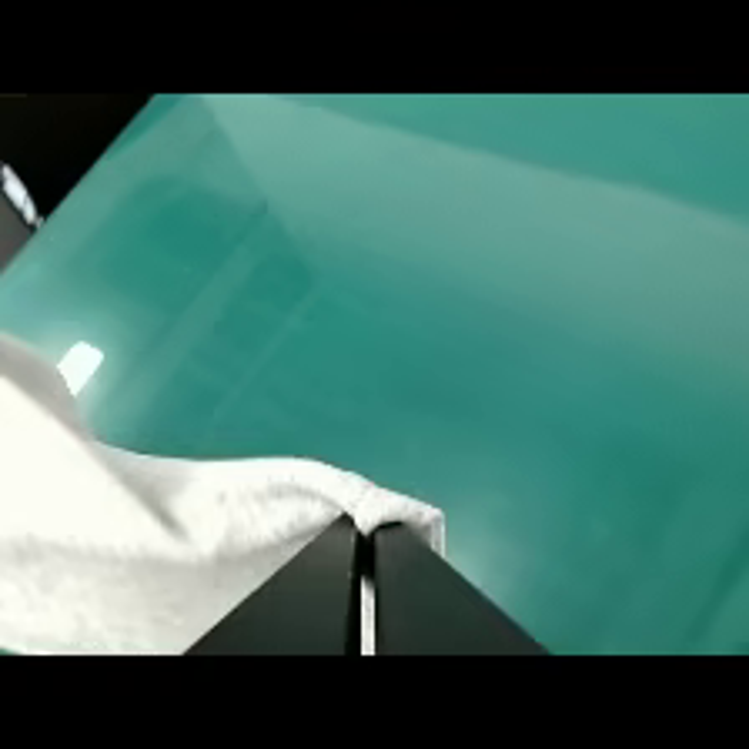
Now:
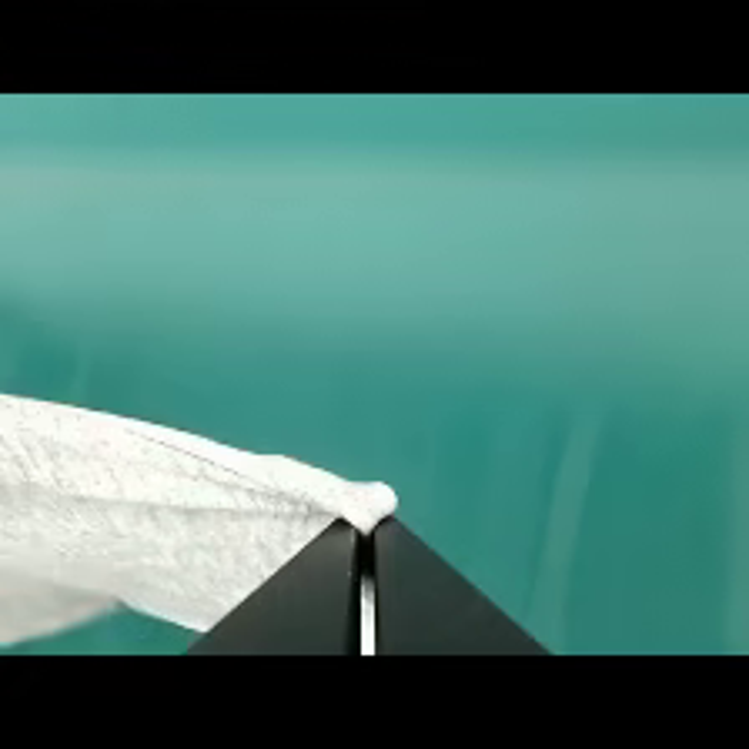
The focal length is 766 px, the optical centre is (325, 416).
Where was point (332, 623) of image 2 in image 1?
on the gripper
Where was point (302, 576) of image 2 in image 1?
on the gripper
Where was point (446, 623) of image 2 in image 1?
on the gripper
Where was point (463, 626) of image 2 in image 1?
on the gripper
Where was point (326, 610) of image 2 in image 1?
on the gripper
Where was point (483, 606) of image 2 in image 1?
on the gripper
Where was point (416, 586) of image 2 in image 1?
on the gripper
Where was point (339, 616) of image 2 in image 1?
on the gripper
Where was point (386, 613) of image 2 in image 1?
on the gripper
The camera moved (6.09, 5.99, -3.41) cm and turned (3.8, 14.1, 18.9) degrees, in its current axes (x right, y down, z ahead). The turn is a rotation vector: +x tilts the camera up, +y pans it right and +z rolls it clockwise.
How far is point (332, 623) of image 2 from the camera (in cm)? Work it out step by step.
Match in image 1: it moves with the camera, so can't triangulate
Depth by eye: about 11.4 cm
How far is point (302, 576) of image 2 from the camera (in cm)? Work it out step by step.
Match in image 1: it moves with the camera, so can't triangulate
Depth by eye: about 12.9 cm
